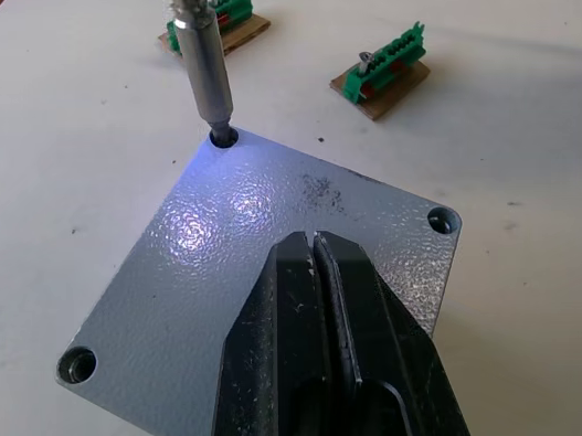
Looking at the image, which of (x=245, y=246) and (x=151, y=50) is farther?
(x=151, y=50)

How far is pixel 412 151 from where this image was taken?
192 millimetres

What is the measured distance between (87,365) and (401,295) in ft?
0.236

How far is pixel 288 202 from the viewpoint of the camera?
112 millimetres

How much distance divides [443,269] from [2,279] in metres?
0.148

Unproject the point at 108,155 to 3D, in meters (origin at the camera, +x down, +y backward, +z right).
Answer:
(-0.027, -0.180, -0.077)

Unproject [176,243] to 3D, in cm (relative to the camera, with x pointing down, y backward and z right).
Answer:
(0.6, -10.6, -2.8)

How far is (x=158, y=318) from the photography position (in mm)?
97

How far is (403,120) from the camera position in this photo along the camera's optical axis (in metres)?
0.200

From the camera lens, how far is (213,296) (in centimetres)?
10.0

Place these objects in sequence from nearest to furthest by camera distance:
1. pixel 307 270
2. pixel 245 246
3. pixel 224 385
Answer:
pixel 224 385 < pixel 307 270 < pixel 245 246

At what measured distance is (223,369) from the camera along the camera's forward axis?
0.210 feet

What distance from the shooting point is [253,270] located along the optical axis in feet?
0.339

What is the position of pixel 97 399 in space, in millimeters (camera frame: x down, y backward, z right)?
(38, -88, -40)

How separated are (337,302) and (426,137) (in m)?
0.142

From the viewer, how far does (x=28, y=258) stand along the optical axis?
0.155 meters

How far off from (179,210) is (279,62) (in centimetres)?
12.9

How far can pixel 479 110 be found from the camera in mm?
205

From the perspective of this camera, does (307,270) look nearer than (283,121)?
Yes

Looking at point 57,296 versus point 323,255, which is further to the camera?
point 57,296

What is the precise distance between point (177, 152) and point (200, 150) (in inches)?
2.77

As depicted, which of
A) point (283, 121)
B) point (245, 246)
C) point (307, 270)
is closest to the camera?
point (307, 270)

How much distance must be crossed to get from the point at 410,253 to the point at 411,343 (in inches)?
1.62
